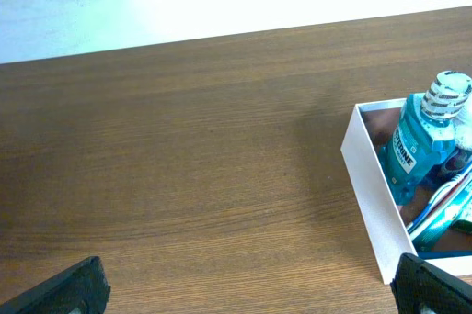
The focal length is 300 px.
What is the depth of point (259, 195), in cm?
40.0
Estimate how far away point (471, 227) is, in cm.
34.2
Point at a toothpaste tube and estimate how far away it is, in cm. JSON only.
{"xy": [427, 233], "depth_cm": 33.5}
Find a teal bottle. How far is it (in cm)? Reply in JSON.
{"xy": [419, 148], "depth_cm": 29.3}
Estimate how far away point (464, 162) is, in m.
0.34
